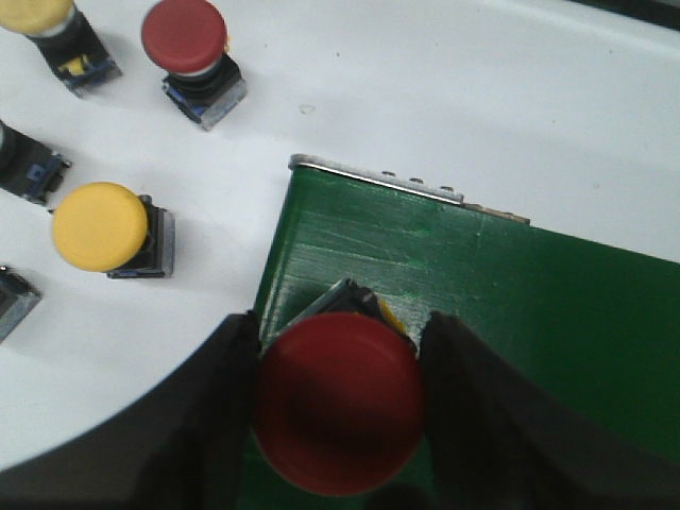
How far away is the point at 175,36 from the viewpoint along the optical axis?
9.33 inches

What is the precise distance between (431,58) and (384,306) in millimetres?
212

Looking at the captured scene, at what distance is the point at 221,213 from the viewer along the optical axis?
298 millimetres

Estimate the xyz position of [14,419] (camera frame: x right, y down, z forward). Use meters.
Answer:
(-0.170, 0.098, 0.273)

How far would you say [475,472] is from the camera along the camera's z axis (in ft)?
0.289

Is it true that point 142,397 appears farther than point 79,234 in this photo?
No

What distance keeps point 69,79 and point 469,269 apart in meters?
0.229

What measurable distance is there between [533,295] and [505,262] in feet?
0.063

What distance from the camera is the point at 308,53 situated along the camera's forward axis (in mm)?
319

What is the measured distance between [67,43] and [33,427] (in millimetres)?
198

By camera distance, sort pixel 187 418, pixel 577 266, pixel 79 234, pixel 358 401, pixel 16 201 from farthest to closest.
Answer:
1. pixel 16 201
2. pixel 577 266
3. pixel 79 234
4. pixel 358 401
5. pixel 187 418

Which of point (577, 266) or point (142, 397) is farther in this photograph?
point (577, 266)

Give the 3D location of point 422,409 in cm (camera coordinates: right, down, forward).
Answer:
(1.8, 3.9, 11.6)

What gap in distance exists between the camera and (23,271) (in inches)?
11.25

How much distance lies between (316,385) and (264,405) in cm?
1.3

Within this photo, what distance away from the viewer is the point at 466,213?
9.41 inches

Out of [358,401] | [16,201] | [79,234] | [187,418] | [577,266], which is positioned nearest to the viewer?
[187,418]

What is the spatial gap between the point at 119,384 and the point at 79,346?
3.0 centimetres

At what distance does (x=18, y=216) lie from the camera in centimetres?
29.0

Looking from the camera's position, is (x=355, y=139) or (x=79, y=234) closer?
(x=79, y=234)

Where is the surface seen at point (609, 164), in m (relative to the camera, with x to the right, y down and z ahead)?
(0.164, -0.041, 0.320)

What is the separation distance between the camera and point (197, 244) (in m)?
0.294

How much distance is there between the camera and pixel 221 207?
299 millimetres
